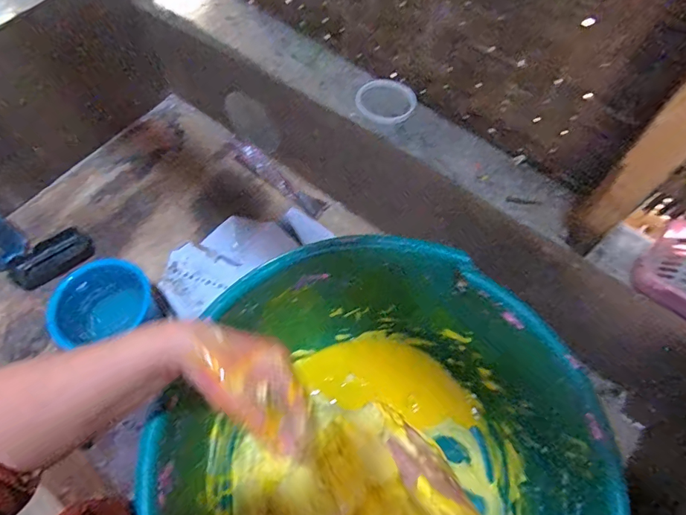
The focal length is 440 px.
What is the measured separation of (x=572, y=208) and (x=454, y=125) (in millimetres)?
210

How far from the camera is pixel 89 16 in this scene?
64.6 centimetres

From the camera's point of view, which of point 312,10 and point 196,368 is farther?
point 312,10

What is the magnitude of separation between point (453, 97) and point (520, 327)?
362 millimetres

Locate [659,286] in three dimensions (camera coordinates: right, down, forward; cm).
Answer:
(37.6, 3.5, 51.8)

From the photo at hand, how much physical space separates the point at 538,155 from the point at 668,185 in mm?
156

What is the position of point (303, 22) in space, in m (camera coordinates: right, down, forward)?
(-0.068, -0.402, 0.748)

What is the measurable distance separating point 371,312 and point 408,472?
246 mm

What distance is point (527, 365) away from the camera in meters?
0.499

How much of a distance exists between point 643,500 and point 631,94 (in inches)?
16.29

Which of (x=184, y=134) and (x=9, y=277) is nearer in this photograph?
(x=9, y=277)

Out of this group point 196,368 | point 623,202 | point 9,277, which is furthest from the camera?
point 9,277

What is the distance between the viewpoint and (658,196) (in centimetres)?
55.0

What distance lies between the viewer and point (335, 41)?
72.9 cm

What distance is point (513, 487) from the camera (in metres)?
0.510

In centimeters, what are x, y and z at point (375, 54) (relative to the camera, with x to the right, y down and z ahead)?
(5.2, -32.3, 69.6)

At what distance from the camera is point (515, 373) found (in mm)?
520

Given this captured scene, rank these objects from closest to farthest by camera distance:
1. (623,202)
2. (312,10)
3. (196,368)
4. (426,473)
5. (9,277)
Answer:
(196,368) → (426,473) → (623,202) → (9,277) → (312,10)

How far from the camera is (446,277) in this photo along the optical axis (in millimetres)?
507

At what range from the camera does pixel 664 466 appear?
0.433 m

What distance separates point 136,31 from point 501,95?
589 mm

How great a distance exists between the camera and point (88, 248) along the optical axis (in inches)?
26.90

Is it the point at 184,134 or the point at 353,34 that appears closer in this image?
the point at 353,34
